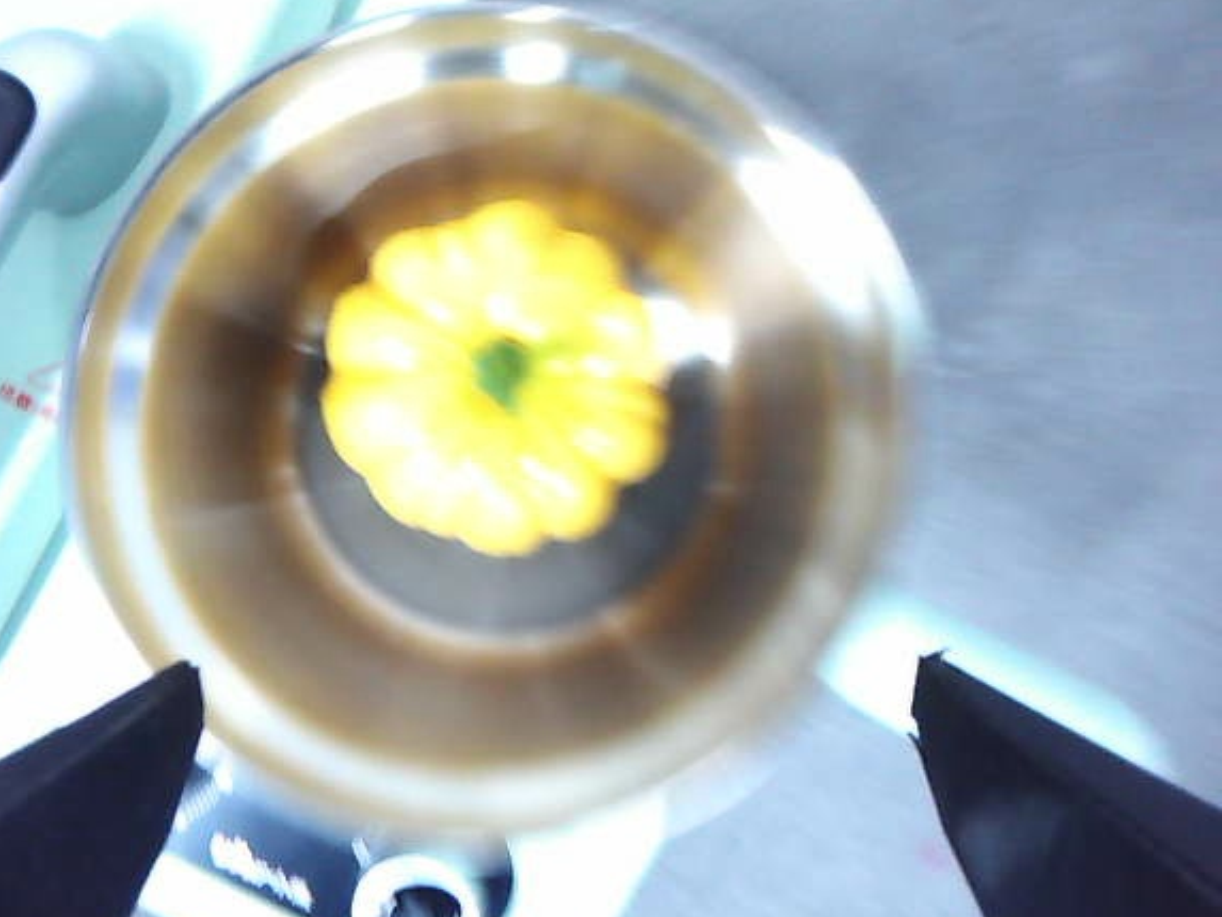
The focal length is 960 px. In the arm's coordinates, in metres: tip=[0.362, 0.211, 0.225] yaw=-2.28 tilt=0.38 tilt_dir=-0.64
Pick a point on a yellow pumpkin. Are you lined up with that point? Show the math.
Yellow pumpkin: at (493, 378)
Going straight down, the gripper lands at: (569, 593)
Error right in the picture ≈ -0.016 m
Error up in the picture ≈ 0.048 m
Picture right, in the arm's axes = (cos(yaw), sin(yaw)) = (cos(-2.28), sin(-2.28)) = (-0.651, -0.759)
Picture up, in the arm's axes = (-sin(yaw), cos(yaw)) = (0.759, -0.651)
Move = error right * picture right + error up * picture up = -0.016 * (-0.651, -0.759) + 0.048 * (0.759, -0.651) = (0.047, -0.019) m
Target = tip + move = (0.362, 0.211) + (0.047, -0.019) = (0.409, 0.192) m
Distance to move = sqrt(0.047^2 + (-0.019)^2) = 0.051 m
Lined up (within 0.02 m)? 0.051 >= 0.02, so no
